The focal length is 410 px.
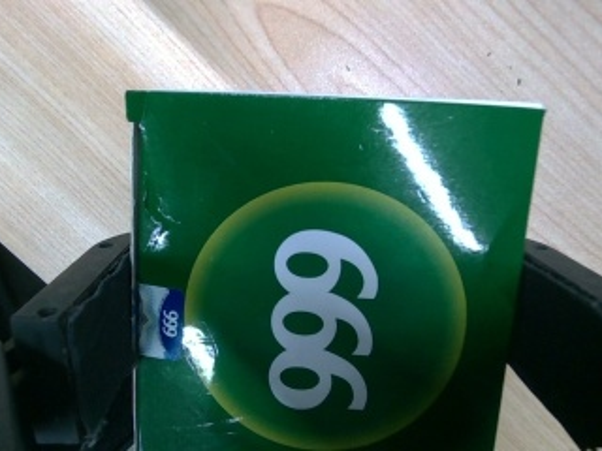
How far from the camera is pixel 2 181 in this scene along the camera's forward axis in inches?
5.85

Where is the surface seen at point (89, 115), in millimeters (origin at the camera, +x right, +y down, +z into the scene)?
(-78, -41, 146)

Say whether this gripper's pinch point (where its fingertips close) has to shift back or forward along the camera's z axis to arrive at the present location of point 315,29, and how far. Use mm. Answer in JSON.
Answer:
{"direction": "forward", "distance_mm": 30}

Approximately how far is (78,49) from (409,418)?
156 millimetres

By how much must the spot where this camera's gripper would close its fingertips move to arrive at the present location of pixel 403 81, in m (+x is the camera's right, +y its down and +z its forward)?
(0.033, -0.057, 0.032)

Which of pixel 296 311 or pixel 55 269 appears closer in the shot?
pixel 296 311

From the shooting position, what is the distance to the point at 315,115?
7.1cm

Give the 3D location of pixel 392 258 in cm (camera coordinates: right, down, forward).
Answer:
(1.6, 0.6, 7.5)

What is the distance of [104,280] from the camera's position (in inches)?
2.76

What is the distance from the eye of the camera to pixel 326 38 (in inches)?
5.63

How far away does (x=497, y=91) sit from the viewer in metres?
0.146

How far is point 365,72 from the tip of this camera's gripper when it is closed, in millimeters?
71

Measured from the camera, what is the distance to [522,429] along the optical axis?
16.4 centimetres

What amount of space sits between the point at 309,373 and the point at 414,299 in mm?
24

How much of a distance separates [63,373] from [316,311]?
0.141ft

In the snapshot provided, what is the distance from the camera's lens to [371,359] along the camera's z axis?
0.256ft

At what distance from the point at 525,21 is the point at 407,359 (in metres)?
0.127

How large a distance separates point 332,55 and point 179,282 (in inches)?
4.07

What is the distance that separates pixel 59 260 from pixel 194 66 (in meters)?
0.090

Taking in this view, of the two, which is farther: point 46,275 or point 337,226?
point 46,275

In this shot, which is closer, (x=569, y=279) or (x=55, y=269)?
(x=569, y=279)

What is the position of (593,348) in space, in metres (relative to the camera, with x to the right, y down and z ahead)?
(0.046, 0.019, 0.067)

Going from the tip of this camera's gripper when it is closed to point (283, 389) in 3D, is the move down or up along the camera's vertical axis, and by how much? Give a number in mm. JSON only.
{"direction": "down", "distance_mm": 25}

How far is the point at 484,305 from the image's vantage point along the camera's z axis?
0.077 m

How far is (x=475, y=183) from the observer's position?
0.073 m
